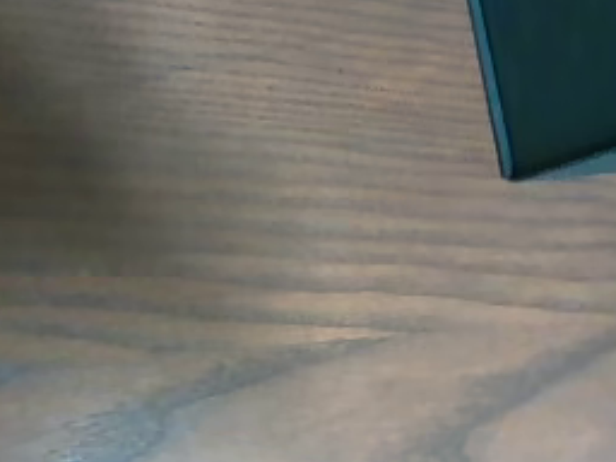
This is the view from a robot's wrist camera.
> depth of the point at (511,191)
Report lengths in centimetres. Round it.
27 cm
> What depth does the camera see the point at (263,410) at? Report lengths in centimetres. Round it.
22 cm
> Estimate how far from the lens the point at (542,294) is. Report lengths in centimetres. Round it.
27 cm
> Which is the more faraway one, the point at (39,176) or the point at (393,232)?
the point at (393,232)
> Identify whichever of the point at (545,455) and the point at (37,20) lies farther from the camera.
the point at (545,455)
